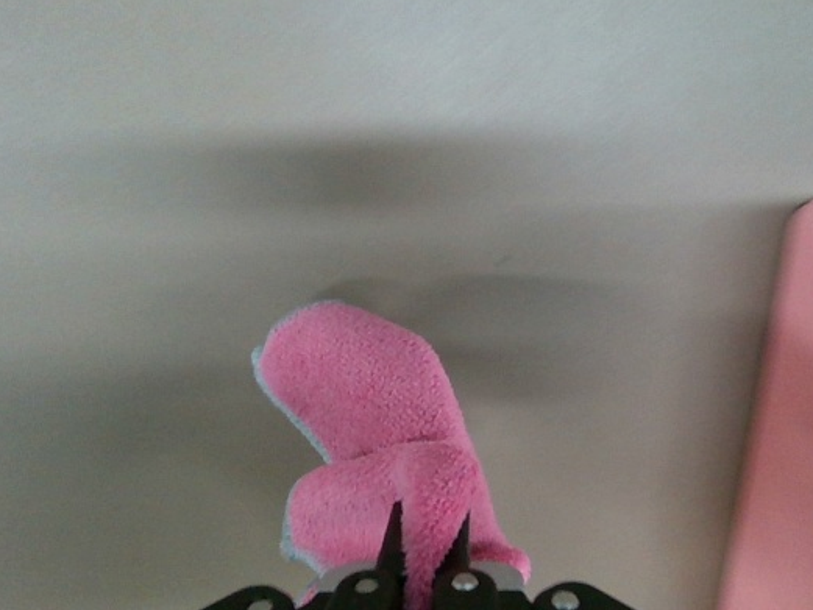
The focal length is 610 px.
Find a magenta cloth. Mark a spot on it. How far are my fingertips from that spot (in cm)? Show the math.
Where the fingertips would meet: at (432, 532), depth ≈ 16.4 cm
Magenta cloth: at (355, 379), depth ≈ 17.4 cm
Ahead = object depth - fingertip depth = 17.4 - 16.4 = 1.0 cm
Right of the fingertips ≈ -2.3 cm
Down from the fingertips ≈ -4.0 cm
Distance = sqrt(ahead^2 + right^2 + down^2) = sqrt(1.0^2 + (-2.3)^2 + (-4.0)^2) = 4.7 cm
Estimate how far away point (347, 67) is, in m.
0.25
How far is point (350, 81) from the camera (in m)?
0.25
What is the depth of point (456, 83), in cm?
24.9
